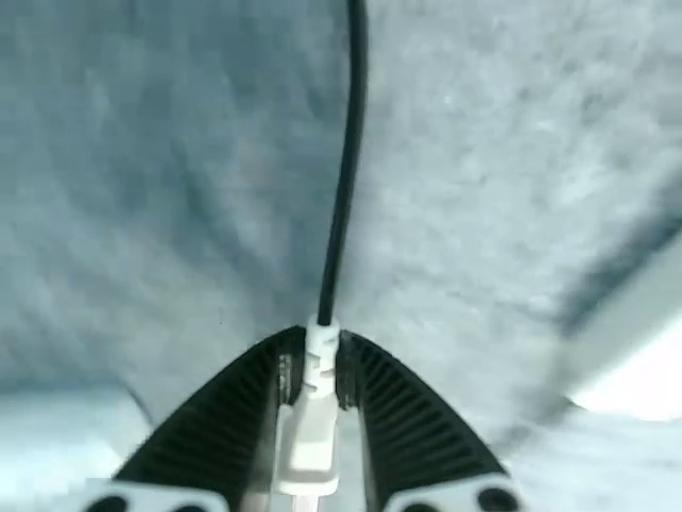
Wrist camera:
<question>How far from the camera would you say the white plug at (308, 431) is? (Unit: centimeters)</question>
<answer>I'd say 11.9 centimeters.</answer>
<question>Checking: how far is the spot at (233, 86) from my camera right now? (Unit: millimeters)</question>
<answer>The depth is 95 millimeters.</answer>
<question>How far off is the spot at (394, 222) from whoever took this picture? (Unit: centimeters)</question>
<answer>Looks like 11.2 centimeters.</answer>
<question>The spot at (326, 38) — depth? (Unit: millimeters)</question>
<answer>90 millimeters or so.</answer>
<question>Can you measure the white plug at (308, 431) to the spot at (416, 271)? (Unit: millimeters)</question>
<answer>48 millimeters</answer>
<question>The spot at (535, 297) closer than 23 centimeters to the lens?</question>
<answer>yes</answer>
